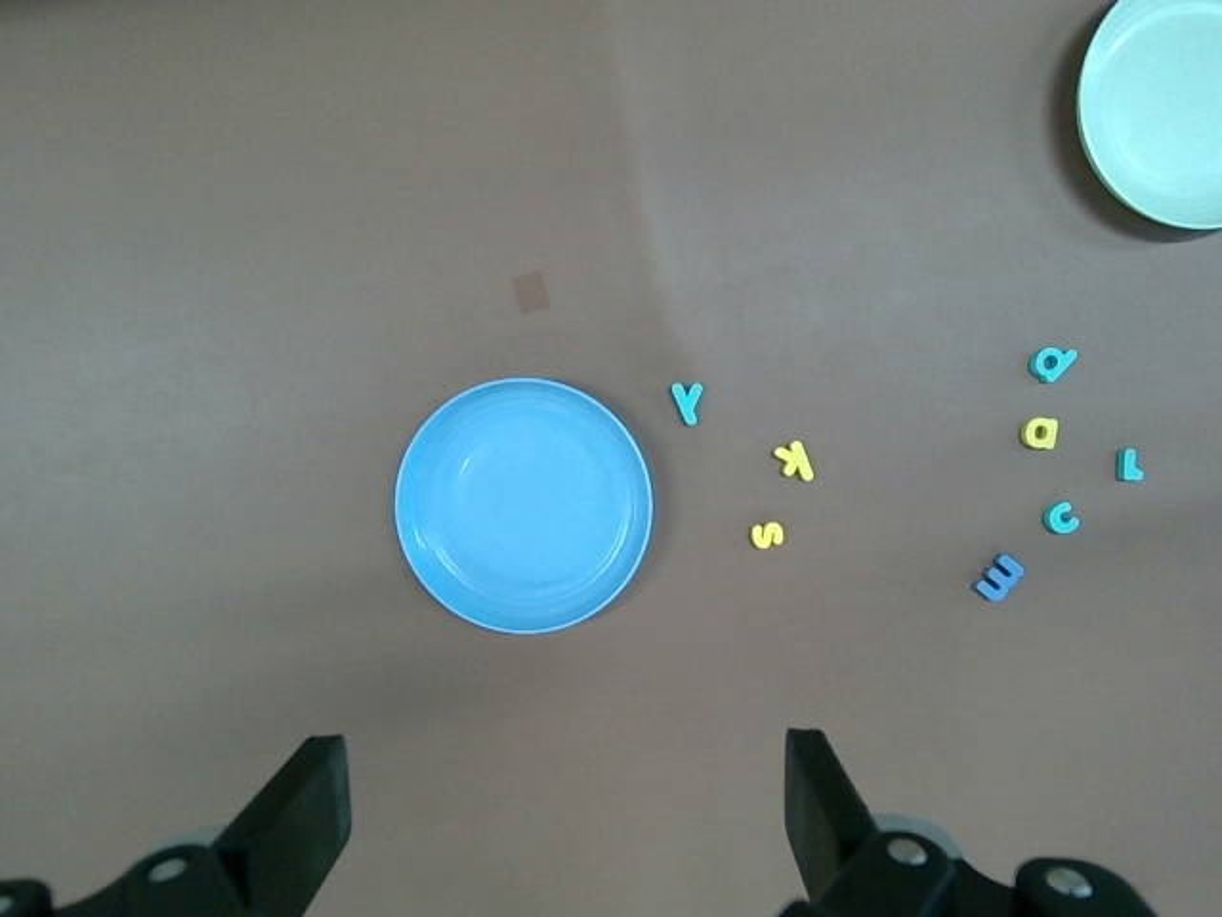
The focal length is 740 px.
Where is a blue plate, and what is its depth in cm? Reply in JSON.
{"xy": [524, 505], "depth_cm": 58.7}
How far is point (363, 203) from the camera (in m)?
0.57
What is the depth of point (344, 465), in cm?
58.8
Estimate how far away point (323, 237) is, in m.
0.57
